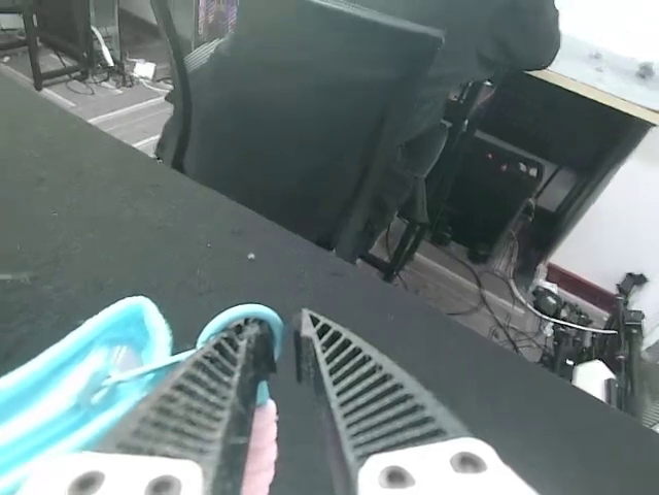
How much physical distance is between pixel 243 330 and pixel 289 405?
22.5 centimetres

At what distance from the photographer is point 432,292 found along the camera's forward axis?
1.310m

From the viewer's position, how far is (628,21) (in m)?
1.003

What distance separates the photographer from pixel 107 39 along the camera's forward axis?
79.95 inches

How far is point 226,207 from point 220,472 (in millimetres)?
392

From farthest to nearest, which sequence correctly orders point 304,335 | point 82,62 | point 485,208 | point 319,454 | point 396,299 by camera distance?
point 82,62
point 485,208
point 396,299
point 319,454
point 304,335

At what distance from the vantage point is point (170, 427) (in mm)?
86

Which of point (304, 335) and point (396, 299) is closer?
point (304, 335)

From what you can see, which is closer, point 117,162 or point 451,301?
point 117,162

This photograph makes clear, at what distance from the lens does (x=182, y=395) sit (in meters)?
0.094

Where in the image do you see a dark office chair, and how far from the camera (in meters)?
[309, 123], 0.601 meters

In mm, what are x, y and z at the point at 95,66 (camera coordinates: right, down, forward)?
(-917, -708, 1887)

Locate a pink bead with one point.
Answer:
(259,454)

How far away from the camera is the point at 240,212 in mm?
456

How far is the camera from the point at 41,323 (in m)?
0.329

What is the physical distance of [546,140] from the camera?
1163mm

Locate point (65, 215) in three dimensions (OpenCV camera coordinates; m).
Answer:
(-0.224, -0.024, 0.408)

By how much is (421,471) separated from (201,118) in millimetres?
631

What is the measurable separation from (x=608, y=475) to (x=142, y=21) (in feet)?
8.205
